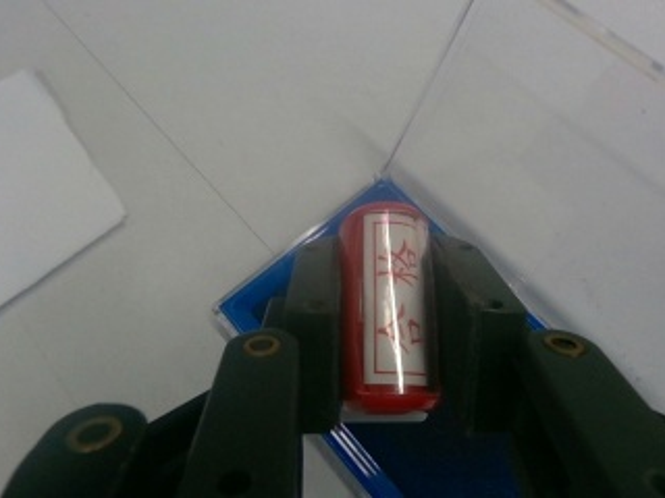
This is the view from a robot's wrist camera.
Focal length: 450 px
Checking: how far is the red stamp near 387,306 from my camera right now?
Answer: 3.4 in
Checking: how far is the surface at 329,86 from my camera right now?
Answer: 8.7 in
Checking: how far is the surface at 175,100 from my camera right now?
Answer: 8.6 in
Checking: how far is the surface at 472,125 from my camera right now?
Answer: 8.2 in
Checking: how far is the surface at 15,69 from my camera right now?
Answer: 9.0 in
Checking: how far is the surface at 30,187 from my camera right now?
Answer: 7.8 in
